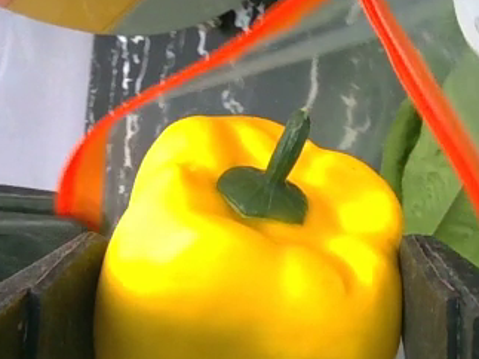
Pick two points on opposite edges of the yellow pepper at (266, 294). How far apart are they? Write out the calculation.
Actual size ≈ 6.1 cm
Edges: (97, 294), (399, 294)
Size in pixels = 399 - 97 = 302 px
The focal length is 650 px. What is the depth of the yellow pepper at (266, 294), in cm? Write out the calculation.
Depth = focal length · actual size / size in pixels = 650 · 6.1 / 302 = 13.1 cm
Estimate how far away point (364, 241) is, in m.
0.137
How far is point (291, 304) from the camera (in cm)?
12.4
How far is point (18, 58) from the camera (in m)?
0.694
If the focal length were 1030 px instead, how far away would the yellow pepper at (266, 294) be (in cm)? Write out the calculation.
Depth = focal length · actual size / size in pixels = 1030 · 6.1 / 302 = 20.8 cm
